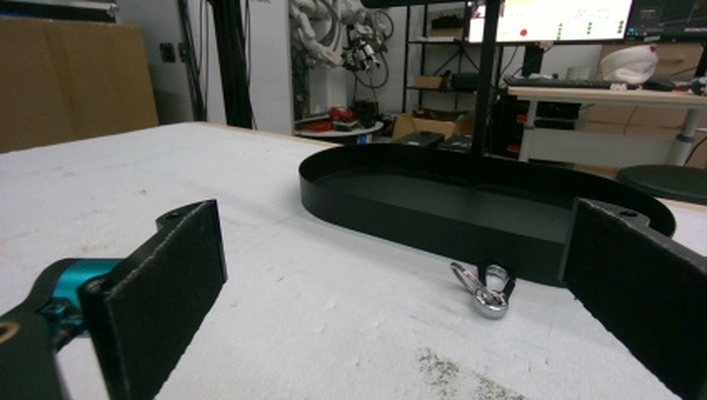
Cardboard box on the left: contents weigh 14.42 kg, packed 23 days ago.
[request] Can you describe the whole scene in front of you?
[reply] Your two dark gripper fingers reach over a white work surface, with a shiny metal clip-like object and a dark tray with rounded ends ahead of them. Behind the surface is a cluttered workshop or lab with a robot arm, shelving, a desk and lit screens. A large cardboard box stands on the left.
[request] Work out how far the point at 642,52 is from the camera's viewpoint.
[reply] 51.4 inches
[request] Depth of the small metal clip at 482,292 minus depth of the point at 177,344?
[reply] 5.3 inches
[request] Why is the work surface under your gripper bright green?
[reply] It isn't green; it's white.
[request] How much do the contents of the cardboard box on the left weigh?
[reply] The contents of the cardboard box weigh 14.42 kg.
